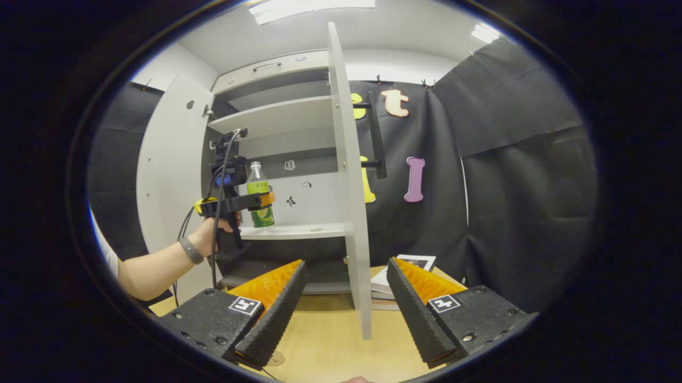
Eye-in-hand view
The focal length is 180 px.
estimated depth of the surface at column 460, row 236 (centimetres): 87.9
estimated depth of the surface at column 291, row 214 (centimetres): 71.7
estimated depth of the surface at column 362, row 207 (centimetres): 16.8
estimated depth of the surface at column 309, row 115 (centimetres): 55.5
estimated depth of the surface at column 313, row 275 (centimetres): 54.5
